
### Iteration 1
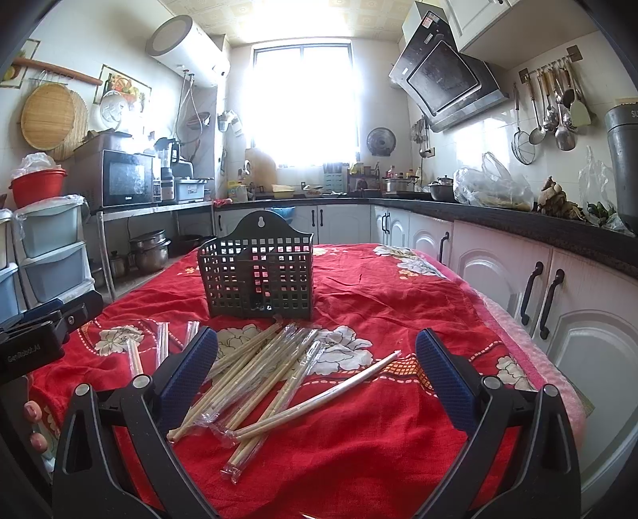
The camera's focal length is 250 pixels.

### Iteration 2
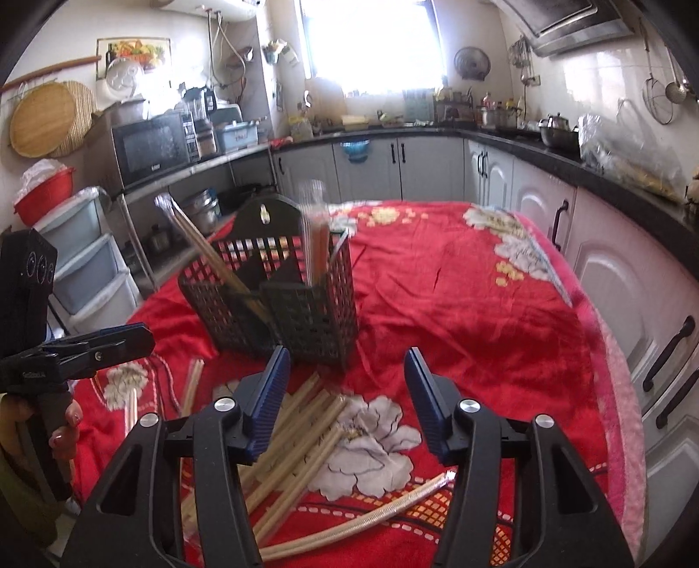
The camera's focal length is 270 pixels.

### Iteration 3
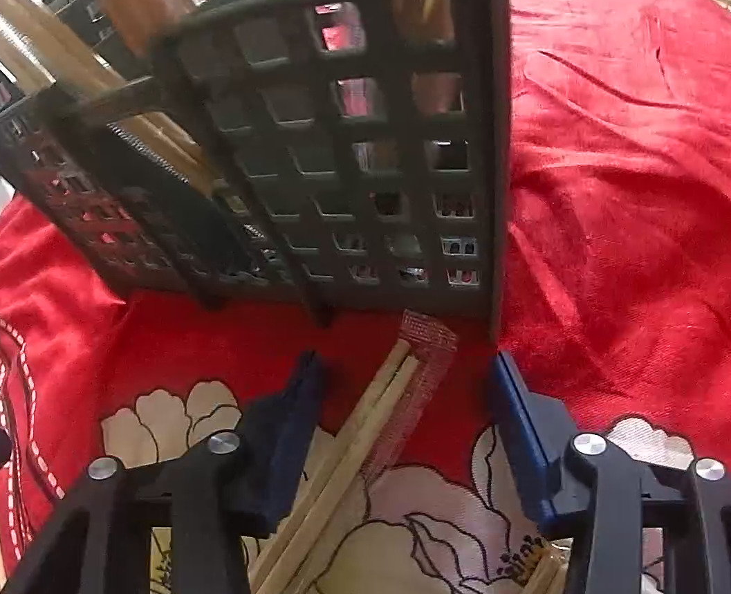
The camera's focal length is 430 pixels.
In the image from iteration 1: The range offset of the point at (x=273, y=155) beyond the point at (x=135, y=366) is 7 ft.
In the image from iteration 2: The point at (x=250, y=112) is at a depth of 5 ft.

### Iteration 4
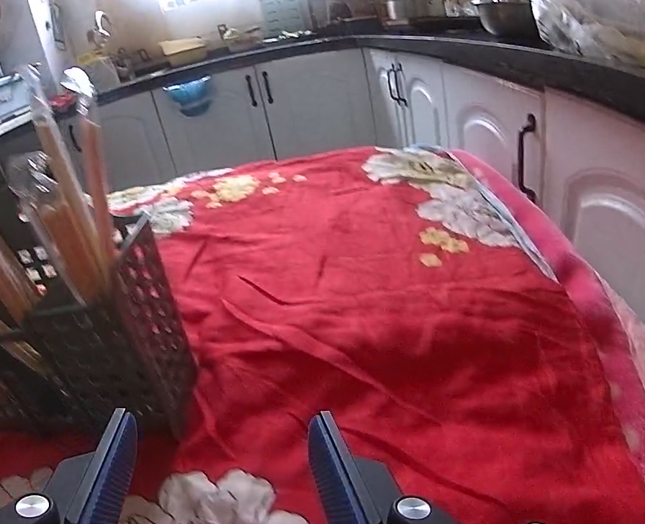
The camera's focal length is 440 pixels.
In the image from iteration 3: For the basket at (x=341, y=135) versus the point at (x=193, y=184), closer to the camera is the basket at (x=341, y=135).
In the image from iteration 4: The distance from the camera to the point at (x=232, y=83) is 5 ft.
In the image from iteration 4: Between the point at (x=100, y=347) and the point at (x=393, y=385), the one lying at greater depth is the point at (x=393, y=385).
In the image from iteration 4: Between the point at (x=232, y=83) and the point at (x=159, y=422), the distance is 5 ft.
